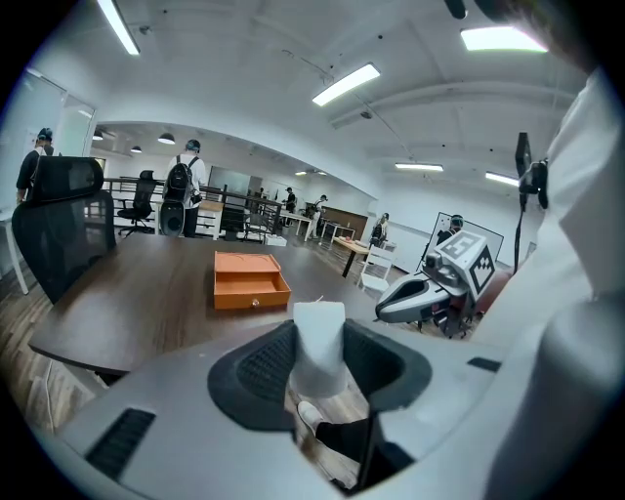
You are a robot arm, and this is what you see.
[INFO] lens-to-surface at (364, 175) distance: 442 centimeters
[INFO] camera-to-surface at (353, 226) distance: 576 centimeters
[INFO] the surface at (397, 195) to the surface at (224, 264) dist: 542 centimeters
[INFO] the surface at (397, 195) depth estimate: 448 centimeters
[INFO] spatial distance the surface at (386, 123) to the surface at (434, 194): 271 centimeters
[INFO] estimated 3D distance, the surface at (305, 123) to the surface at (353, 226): 393 centimeters
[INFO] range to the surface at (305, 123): 299 centimeters
